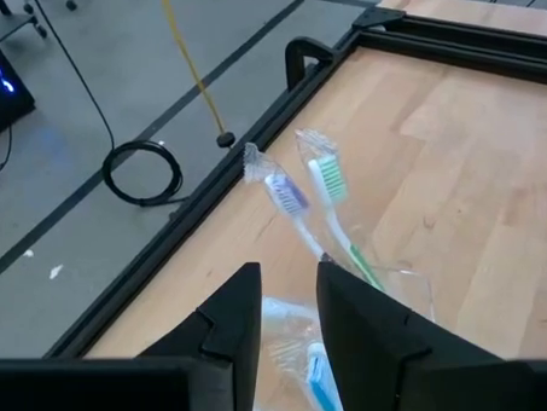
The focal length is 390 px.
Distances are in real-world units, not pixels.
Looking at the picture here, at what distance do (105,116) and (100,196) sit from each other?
0.570 meters

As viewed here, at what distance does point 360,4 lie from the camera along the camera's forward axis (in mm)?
2381

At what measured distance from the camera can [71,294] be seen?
4.401 ft

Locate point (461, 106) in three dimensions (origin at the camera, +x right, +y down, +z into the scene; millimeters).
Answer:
(223, -117, 479)

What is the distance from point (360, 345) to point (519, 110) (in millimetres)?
491

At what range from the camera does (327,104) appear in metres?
0.511

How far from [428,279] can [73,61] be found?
261.0 cm

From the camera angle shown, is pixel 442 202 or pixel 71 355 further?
pixel 442 202

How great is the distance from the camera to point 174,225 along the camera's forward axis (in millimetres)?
392

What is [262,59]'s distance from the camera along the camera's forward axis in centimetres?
213.1

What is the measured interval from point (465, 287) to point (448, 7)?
0.476m

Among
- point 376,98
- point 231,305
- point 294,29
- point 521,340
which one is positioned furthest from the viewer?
point 294,29

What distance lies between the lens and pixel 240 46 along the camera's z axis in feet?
7.356

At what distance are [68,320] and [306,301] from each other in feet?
3.999

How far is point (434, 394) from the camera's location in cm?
5.1

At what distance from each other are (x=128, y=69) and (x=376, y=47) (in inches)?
79.80

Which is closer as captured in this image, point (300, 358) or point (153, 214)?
point (300, 358)

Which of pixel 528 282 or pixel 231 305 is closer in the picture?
pixel 231 305

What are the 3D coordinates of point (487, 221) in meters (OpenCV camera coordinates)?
(0.200, 0.015, 0.378)

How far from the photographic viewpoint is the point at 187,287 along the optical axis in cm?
36.6

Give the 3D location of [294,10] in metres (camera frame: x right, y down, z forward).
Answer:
(0.123, -1.208, 2.431)

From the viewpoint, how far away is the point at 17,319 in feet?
4.277

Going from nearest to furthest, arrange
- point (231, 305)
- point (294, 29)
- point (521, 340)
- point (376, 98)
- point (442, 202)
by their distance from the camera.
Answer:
point (231, 305) < point (521, 340) < point (442, 202) < point (376, 98) < point (294, 29)
